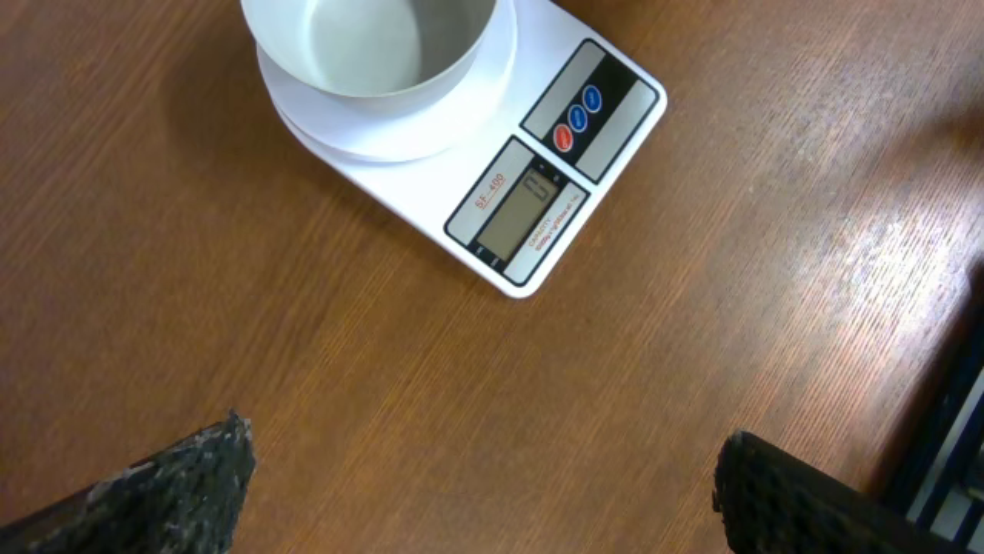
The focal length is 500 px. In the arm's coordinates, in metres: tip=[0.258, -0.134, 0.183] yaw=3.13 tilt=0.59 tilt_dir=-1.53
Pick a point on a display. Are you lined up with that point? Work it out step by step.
Display: at (517, 216)
Spot straight below the gripper: (501, 382)
Error right in the image ≈ 0.009 m
Error up in the image ≈ 0.092 m
Image right, in the arm's axes = (cos(yaw), sin(yaw)) = (cos(3.13), sin(3.13)) = (-1.000, 0.012)
Image up, in the arm's axes = (-sin(yaw), cos(yaw)) = (-0.012, -1.000)
Move = error right * image right + error up * image up = 0.009 * (-1.000, 0.012) + 0.092 * (-0.012, -1.000) = (-0.010, -0.092) m
Goal = tip + move = (0.258, -0.134) + (-0.010, -0.092) = (0.248, -0.226) m
Distance to move = sqrt((-0.010)^2 + (-0.092)^2) = 0.093 m
Lined up (within 0.02 m)? 0.093 >= 0.02, so no
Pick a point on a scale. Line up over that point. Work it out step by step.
Scale: at (494, 166)
Spot straight below the gripper: (501, 382)
Error right in the image ≈ -0.004 m
Error up in the image ≈ 0.119 m
Image right, in the arm's axes = (cos(yaw), sin(yaw)) = (cos(3.13), sin(3.13)) = (-1.000, 0.012)
Image up, in the arm's axes = (-sin(yaw), cos(yaw)) = (-0.012, -1.000)
Move = error right * image right + error up * image up = -0.004 * (-1.000, 0.012) + 0.119 * (-0.012, -1.000) = (0.003, -0.119) m
Goal = tip + move = (0.258, -0.134) + (0.003, -0.119) = (0.261, -0.253) m
Distance to move = sqrt(0.003^2 + (-0.119)^2) = 0.119 m
Lined up already (within 0.02 m)? 0.119 >= 0.02, so no
